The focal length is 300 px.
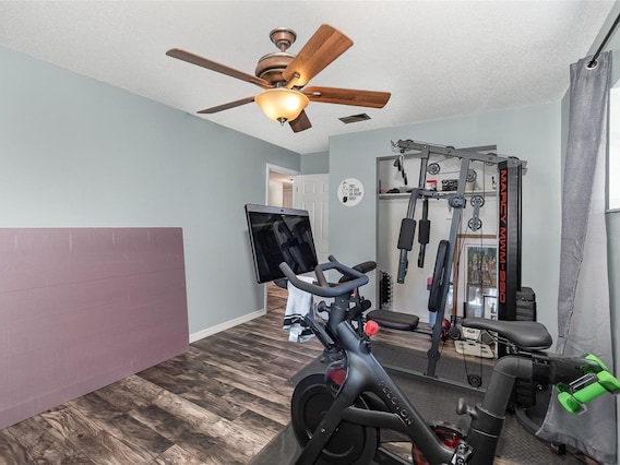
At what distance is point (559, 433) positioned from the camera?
176 centimetres

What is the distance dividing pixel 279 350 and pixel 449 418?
166cm

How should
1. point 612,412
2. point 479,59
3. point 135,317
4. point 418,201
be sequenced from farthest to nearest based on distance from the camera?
point 418,201, point 135,317, point 479,59, point 612,412

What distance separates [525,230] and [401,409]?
8.59 feet

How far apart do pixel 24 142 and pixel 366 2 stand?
8.21 ft

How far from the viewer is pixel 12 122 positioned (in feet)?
6.85

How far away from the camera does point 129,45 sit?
203cm

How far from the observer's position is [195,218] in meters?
3.42

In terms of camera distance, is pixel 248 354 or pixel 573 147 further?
pixel 248 354

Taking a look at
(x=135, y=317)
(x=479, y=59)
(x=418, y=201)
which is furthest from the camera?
(x=418, y=201)

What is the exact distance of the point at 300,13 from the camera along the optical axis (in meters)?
1.71

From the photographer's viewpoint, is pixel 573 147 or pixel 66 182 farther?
pixel 66 182

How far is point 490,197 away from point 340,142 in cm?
199

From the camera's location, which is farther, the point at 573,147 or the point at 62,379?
the point at 62,379

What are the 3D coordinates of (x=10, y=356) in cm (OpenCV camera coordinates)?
(-202, 83, 199)

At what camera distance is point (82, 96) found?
2441mm

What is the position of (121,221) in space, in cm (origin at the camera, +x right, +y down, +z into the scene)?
(-172, -10, 272)

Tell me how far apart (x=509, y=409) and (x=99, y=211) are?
3.56 m

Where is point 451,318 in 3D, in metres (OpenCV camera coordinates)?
(1.71, 1.04, 3.68)

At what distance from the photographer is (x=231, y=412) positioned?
211cm

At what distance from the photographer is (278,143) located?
4.55m

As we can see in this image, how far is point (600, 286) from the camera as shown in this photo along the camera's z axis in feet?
5.29

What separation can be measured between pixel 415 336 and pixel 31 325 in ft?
11.8
